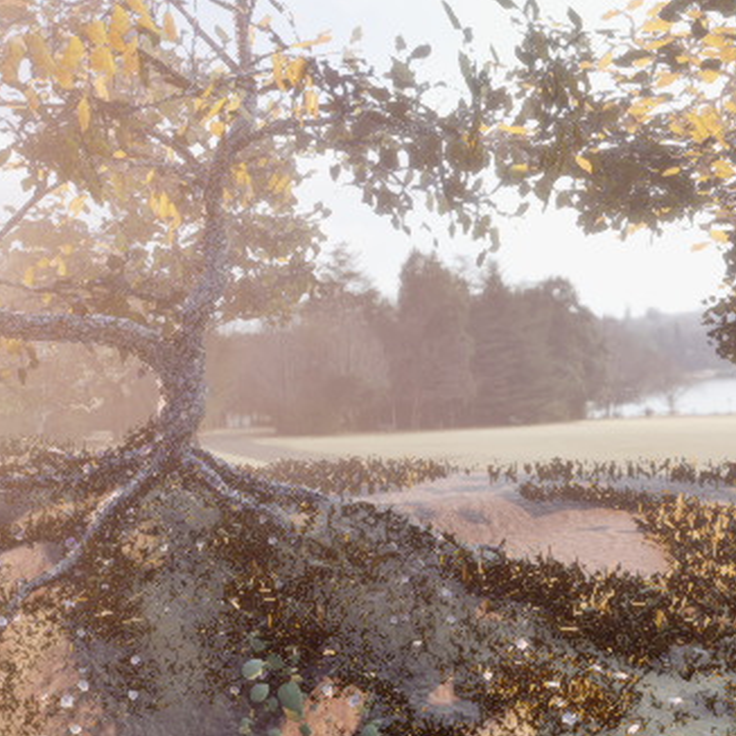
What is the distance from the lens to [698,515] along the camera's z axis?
30.9m

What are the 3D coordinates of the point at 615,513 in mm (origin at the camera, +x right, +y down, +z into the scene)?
(11235, 6881, 37282)

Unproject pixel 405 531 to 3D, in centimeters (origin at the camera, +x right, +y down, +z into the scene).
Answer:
(90, 495, 2262)

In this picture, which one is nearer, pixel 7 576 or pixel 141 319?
pixel 7 576

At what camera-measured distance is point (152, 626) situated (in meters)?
17.3

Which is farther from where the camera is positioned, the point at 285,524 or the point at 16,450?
the point at 16,450

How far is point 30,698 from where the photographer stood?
48.2 ft

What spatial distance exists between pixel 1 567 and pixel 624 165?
26597 millimetres

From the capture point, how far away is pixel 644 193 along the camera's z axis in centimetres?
3242

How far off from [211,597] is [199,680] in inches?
111

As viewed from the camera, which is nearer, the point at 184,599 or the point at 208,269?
the point at 184,599

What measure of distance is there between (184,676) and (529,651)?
8.08 m

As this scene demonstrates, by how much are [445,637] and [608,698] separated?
394cm

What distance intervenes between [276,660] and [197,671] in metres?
3.17

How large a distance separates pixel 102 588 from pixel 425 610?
8.29m

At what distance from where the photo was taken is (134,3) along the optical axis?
13.5 meters

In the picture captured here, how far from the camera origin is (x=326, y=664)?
56.3ft

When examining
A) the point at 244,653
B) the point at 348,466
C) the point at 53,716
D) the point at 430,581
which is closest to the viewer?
the point at 53,716

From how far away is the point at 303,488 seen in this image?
80.0 feet

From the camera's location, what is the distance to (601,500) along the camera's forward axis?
38.2m

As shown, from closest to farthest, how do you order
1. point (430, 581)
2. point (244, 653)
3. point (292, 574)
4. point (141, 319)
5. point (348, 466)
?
point (244, 653) < point (292, 574) < point (430, 581) < point (141, 319) < point (348, 466)

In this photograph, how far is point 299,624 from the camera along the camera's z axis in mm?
18285

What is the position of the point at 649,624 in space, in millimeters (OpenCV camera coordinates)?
(7036, 6670, 20747)
